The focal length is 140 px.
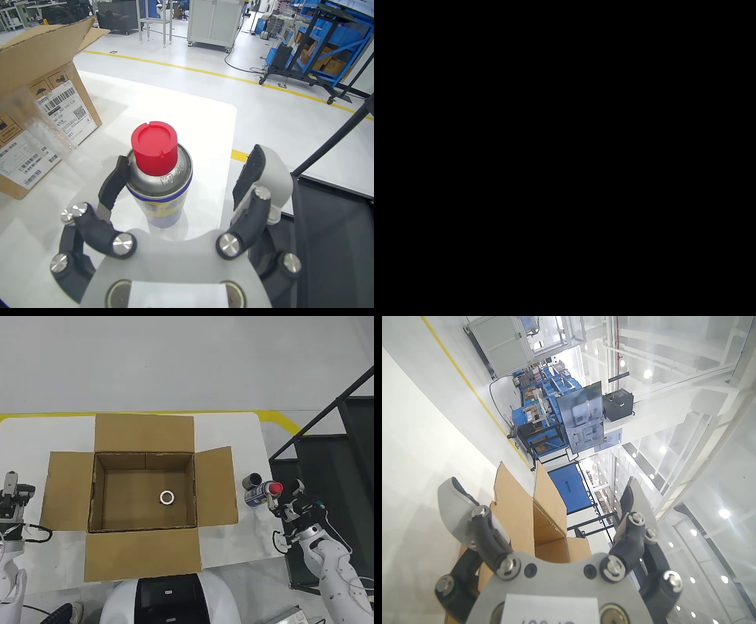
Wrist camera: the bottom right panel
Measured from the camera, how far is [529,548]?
208 mm

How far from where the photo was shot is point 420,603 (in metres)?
0.15

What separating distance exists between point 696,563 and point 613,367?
7.49 metres

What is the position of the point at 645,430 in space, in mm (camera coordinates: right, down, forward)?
(2392, -1198, 3875)

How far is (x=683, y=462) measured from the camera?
4.23 metres

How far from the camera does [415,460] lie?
22.9 cm

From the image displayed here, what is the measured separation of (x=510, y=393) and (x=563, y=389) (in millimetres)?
1538

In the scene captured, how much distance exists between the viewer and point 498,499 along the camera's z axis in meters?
0.17

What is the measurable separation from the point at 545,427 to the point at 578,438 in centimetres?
81.0

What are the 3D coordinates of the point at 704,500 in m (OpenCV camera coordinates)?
(4.554, 0.893, 4.132)

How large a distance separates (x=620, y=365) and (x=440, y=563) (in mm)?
6262

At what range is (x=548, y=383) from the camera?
4.33 meters

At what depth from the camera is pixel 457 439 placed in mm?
357

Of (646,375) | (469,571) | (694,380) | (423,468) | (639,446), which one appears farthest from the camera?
(639,446)

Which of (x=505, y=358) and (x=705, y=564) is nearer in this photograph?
(x=505, y=358)

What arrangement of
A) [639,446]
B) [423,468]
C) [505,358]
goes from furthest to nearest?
[639,446] > [505,358] > [423,468]

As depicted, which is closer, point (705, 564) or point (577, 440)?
point (577, 440)

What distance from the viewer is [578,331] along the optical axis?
275.8cm

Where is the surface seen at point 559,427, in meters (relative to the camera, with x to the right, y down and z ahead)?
(-0.026, -0.937, 2.927)

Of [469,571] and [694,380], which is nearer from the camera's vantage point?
[469,571]

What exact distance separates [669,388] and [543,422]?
3372mm

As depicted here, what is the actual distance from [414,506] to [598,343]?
21.561 ft

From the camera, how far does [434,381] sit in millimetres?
1200
